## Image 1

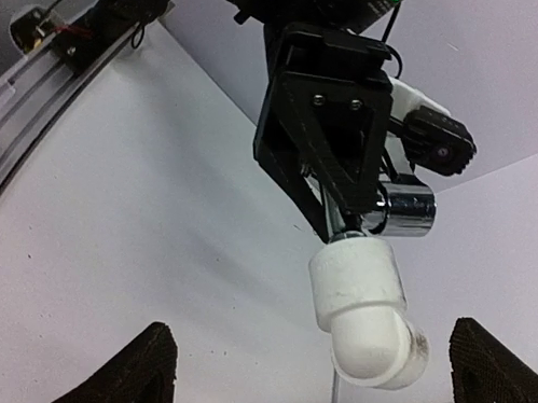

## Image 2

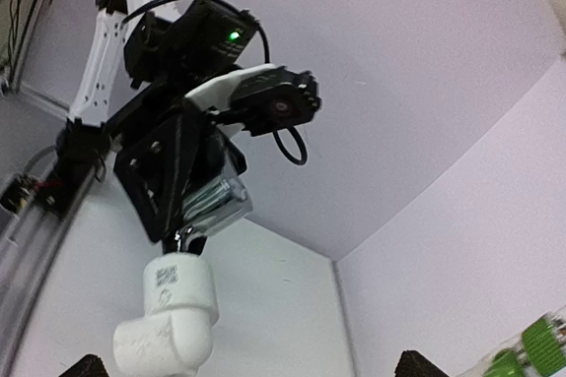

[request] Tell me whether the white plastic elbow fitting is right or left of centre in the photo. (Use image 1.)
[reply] right
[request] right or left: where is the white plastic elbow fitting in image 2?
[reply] left
